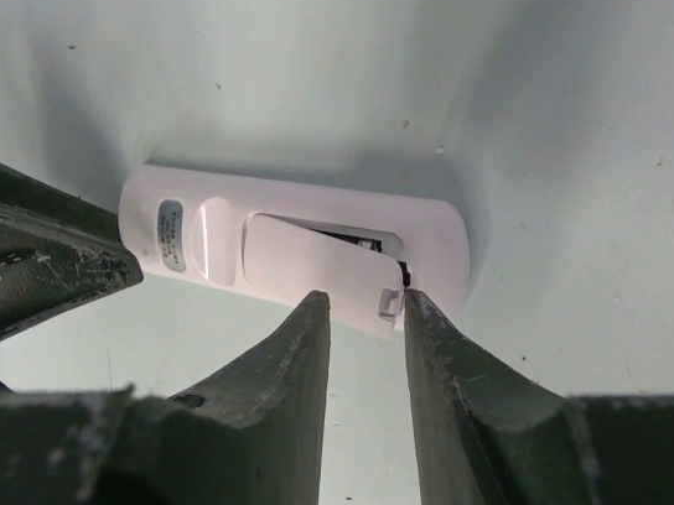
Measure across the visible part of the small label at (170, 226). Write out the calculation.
True span ≈ 2.7 cm
Edge pixels: (169, 199), (172, 270)
Span in the image = √((172 − 169)² + (270 − 199)²) = 71 px
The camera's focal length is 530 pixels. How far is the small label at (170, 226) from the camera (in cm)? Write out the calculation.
Distance from the camera = focal length × true span ÷ span in the image = 530 × 2.7 ÷ 71 = 20.2 cm
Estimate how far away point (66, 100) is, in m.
0.238
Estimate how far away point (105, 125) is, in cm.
23.1
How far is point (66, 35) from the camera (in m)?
0.229
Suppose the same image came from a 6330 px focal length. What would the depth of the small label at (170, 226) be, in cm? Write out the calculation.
Distance from the camera = focal length × true span ÷ span in the image = 6330 × 2.7 ÷ 71 = 240.7 cm
